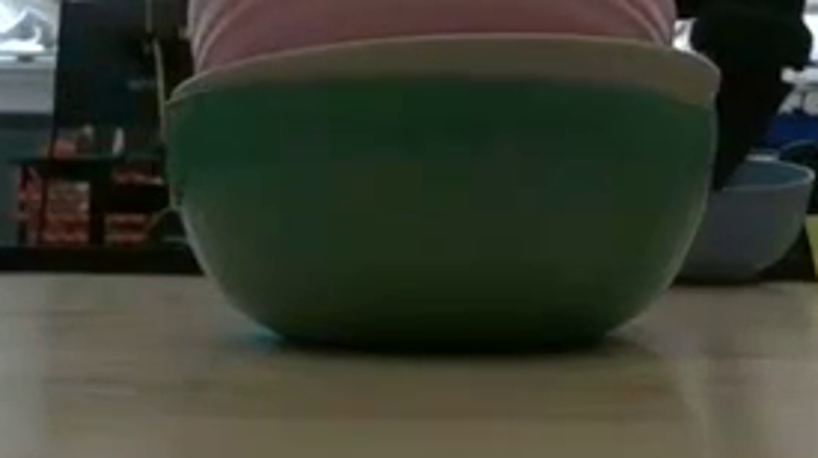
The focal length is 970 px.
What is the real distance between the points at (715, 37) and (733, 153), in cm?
9.4
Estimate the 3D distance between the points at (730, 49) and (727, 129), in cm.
7.8
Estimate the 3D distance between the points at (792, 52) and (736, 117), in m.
0.078
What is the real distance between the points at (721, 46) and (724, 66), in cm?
4.5
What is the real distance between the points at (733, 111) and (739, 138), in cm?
1.6
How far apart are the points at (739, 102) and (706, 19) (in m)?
0.080
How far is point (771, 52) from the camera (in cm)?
49.5
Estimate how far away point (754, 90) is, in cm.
56.0
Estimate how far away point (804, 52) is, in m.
0.493
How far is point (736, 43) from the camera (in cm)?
49.8
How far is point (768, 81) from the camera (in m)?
0.537
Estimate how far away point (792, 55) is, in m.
0.493
